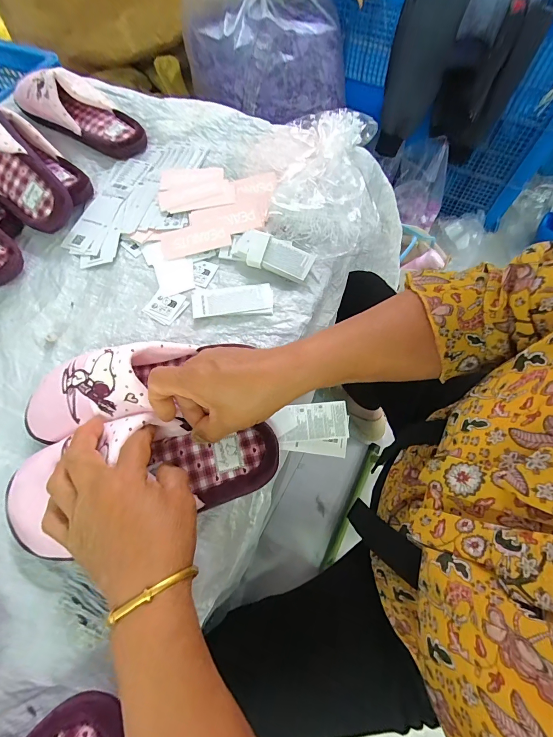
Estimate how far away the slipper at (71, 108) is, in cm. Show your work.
Edge pixels: (18, 83), (147, 145)
Actual size across the view ≈ 22.8 cm
Size in pixels = √((147 − 18)² + (145 − 83)²) = 143 px
Focal length ≈ 340 px
Depth = focal length × actual size ÷ size in pixels = 340 × 22.8 ÷ 143 = 54.2 cm
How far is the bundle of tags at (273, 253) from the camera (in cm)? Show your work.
Edge pixels: (232, 241), (311, 267)
Actual size across the view ≈ 11.0 cm
Size in pixels = √((311 − 232)² + (267 − 241)²) = 83 px
Depth = focal length × actual size ÷ size in pixels = 340 × 11.0 ÷ 83 = 45.1 cm
